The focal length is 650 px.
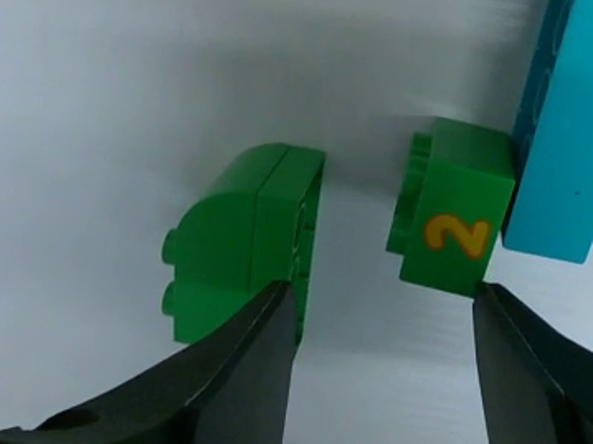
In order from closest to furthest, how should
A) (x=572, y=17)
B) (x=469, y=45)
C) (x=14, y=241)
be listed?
(x=572, y=17)
(x=469, y=45)
(x=14, y=241)

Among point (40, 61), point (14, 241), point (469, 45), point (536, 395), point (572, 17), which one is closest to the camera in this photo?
point (536, 395)

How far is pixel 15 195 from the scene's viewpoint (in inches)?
8.00

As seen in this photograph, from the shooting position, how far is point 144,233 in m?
0.199

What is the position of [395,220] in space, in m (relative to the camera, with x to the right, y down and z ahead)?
(0.023, 0.000, 0.149)

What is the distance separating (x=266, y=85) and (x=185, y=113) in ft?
0.079

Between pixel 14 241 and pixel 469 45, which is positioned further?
pixel 14 241

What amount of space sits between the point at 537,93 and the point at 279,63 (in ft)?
0.216

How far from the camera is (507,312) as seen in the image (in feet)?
0.379

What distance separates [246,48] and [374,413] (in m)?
0.121

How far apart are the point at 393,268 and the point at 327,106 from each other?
0.050m

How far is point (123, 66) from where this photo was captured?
176 millimetres

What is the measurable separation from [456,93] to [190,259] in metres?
0.076

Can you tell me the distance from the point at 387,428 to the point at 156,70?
0.430 feet

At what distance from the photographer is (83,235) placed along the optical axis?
0.669ft

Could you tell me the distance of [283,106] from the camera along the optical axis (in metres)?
0.171

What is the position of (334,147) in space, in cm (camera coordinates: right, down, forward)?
(1.0, -2.0, 17.3)

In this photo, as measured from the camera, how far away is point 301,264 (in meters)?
0.175

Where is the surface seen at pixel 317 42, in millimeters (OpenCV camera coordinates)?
(6, -45, 161)

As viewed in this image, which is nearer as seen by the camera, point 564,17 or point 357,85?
point 564,17

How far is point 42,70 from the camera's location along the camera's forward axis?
183 millimetres

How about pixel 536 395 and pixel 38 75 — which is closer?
pixel 536 395

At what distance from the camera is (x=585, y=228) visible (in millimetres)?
133
